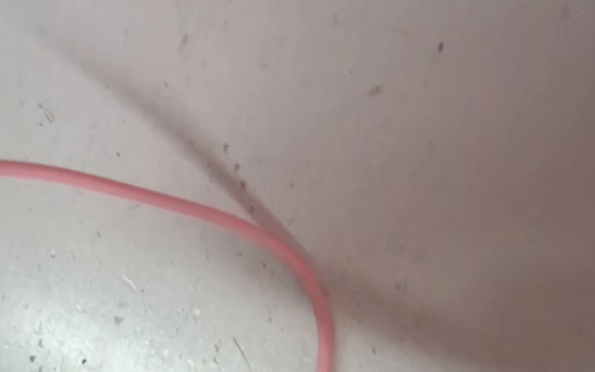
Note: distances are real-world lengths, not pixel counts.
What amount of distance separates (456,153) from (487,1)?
36mm

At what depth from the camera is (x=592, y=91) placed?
0.140 metres

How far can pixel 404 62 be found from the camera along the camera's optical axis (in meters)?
0.143

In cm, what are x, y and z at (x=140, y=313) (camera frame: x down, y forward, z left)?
(3.9, 15.2, 5.1)

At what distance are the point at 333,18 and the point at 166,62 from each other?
0.163 ft

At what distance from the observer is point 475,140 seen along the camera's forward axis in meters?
0.143

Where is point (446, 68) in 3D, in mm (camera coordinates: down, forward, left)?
(-28, 142, -36)

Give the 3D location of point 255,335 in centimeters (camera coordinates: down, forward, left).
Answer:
(4.3, 14.9, 1.4)

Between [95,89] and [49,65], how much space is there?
0.019 meters

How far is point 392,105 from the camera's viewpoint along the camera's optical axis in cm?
14.4

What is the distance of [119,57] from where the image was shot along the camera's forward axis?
0.487 ft

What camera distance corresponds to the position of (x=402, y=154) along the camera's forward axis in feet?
0.472

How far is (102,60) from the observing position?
5.86 inches

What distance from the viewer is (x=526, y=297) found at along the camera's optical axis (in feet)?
0.471

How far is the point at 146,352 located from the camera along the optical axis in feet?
0.500

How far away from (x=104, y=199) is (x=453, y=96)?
105 mm

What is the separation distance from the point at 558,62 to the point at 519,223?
0.124ft
